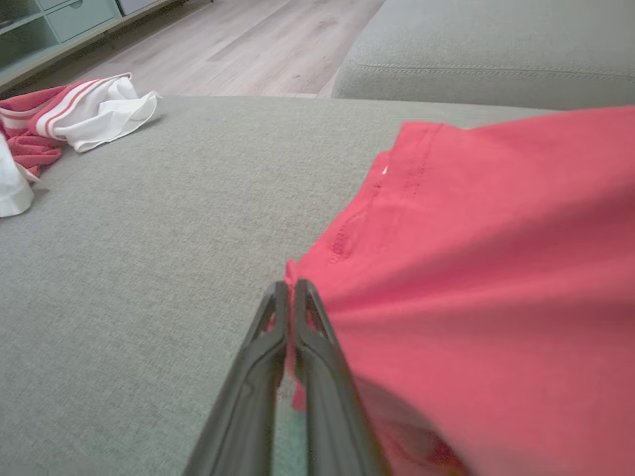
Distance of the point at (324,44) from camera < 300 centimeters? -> yes
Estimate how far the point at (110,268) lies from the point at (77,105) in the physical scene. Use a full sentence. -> A straight line from the point at (77,105) to the point at (110,268) would be 253 millimeters long.
